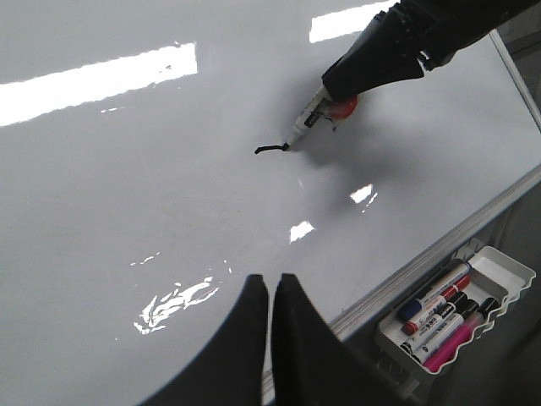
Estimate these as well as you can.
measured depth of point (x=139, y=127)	308 mm
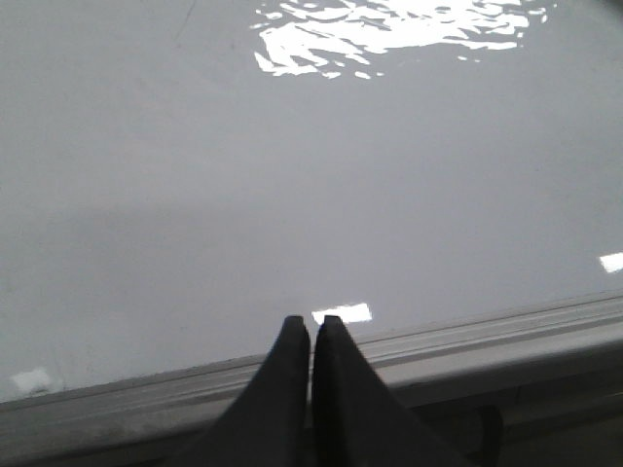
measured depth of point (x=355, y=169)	198 mm
